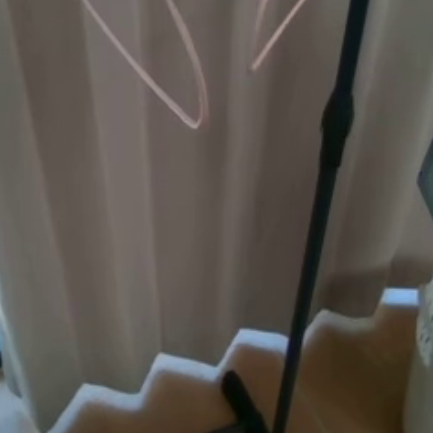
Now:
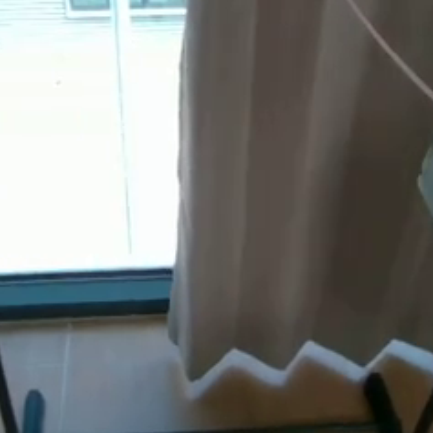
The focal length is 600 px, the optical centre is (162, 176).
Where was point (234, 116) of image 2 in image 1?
[9, 156]
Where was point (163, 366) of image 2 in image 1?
[11, 423]
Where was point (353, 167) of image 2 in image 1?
[156, 179]
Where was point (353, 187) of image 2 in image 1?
[162, 198]
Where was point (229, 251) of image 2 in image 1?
[47, 294]
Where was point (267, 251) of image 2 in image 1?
[90, 282]
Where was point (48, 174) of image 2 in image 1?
out of view
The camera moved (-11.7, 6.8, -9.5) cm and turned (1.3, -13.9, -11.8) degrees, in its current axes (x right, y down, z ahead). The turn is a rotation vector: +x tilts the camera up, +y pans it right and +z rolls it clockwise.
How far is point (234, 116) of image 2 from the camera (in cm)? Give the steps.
Same point in image 1: (9, 156)
Lens distortion: small
Without the rotation = (9, 156) rotated by (-1.3, 13.9, 11.8) degrees = (162, 155)
Parallax in x = 162 - 234 = -72 px
Pixels from centre = 162 - 162 = 0 px
Depth = (focal length * move right - pixels from centre * move ahead) / parallax = (600 * (-11.7) - 0 * (-9.5)) / (-72) = (-7020 - 0) / (-72) = -7020 / (-72) = 97.5 cm
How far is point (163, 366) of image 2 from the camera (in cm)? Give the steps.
Same point in image 1: (11, 423)
Lens distortion: small
Without the rotation = (11, 423) rotated by (-1.3, 13.9, 11.8) degrees = (111, 408)
Parallax in x = 111 - 163 = -52 px
Pixels from centre = 111 - 162 = -51 px
Depth = (focal length * move right - pixels from centre * move ahead) / parallax = (600 * (-11.7) - (-51) * (-9.5)) / (-52) = (-7020 - 484.5) / (-52) = -7504.5 / (-52) = 144.3 cm
